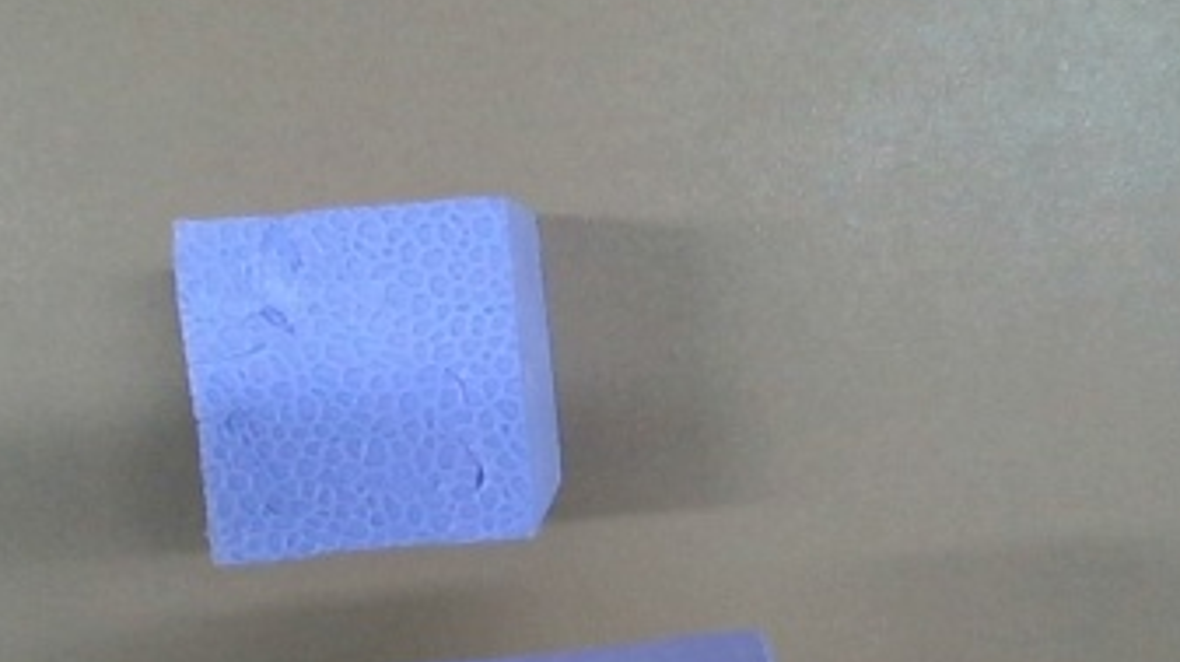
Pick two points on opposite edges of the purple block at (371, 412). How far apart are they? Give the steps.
Real size ≈ 6.0 cm
Edge pixels: (353, 206), (384, 548)
Apparent size = √((384 - 353)² + (548 - 206)²) = 343 px
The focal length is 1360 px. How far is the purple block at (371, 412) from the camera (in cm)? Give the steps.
Depth = focal length × real size / apparent size = 1360 × 6.0 / 343 = 23.8 cm
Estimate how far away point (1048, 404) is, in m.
0.301
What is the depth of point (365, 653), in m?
0.310
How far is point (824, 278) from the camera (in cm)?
29.6
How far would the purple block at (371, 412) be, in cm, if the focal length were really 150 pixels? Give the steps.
Depth = focal length × real size / apparent size = 150 × 6.0 / 343 = 2.6 cm
